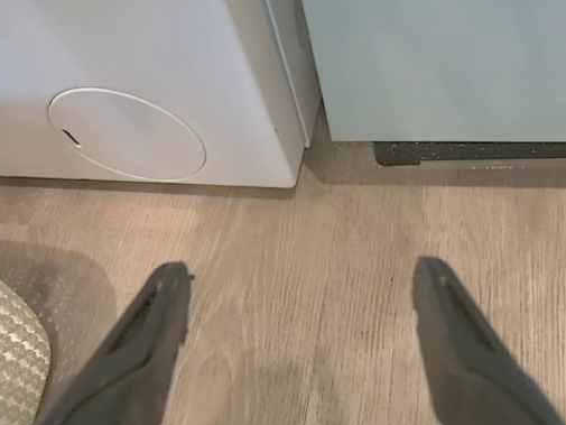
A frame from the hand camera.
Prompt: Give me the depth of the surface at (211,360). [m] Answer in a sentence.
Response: The surface at (211,360) is at a depth of 0.398 m.

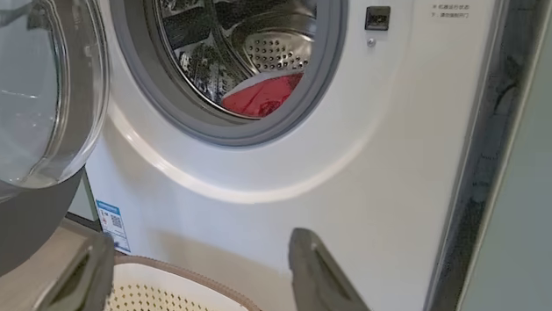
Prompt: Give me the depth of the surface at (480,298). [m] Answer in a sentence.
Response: The surface at (480,298) is at a depth of 0.528 m.

